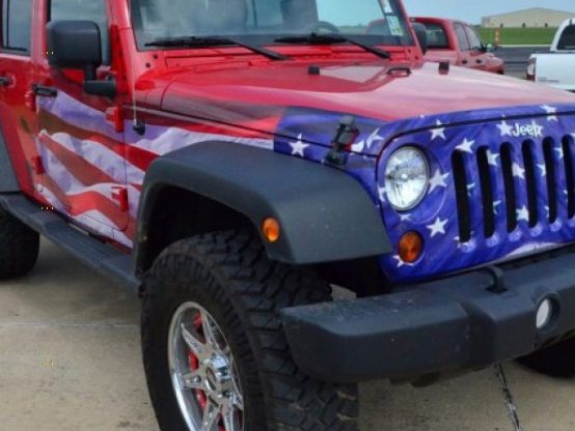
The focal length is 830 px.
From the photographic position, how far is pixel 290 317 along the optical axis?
223 cm

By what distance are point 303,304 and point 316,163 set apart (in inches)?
16.4

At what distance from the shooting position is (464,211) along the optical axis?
2473 millimetres

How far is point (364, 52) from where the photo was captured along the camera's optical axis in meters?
3.80

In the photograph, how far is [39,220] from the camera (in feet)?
14.0

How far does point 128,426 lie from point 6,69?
2.27m

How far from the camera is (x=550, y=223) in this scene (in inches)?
106

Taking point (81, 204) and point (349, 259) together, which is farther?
point (81, 204)

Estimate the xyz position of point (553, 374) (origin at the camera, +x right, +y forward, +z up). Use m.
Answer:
(1.20, 3.70, -0.72)

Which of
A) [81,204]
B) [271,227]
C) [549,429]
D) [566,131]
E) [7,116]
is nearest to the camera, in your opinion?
[271,227]

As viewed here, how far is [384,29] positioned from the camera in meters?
4.00

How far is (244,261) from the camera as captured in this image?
8.20 ft

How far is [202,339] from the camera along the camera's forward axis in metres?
2.83

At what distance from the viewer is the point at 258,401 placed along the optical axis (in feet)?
7.96

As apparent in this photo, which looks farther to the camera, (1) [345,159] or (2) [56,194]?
(2) [56,194]

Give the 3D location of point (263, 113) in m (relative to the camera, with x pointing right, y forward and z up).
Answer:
(-0.08, 2.71, 0.33)

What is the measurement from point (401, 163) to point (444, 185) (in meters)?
0.15

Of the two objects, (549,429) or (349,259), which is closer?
(349,259)

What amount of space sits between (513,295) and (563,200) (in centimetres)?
55

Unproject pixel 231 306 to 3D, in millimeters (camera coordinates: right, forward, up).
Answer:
(-161, 2441, -265)

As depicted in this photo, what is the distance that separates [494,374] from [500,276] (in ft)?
5.02

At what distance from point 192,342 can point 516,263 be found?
1105 mm

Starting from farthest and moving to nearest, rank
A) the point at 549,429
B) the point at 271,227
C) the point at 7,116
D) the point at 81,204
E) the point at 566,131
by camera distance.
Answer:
the point at 7,116 > the point at 81,204 > the point at 549,429 > the point at 566,131 > the point at 271,227
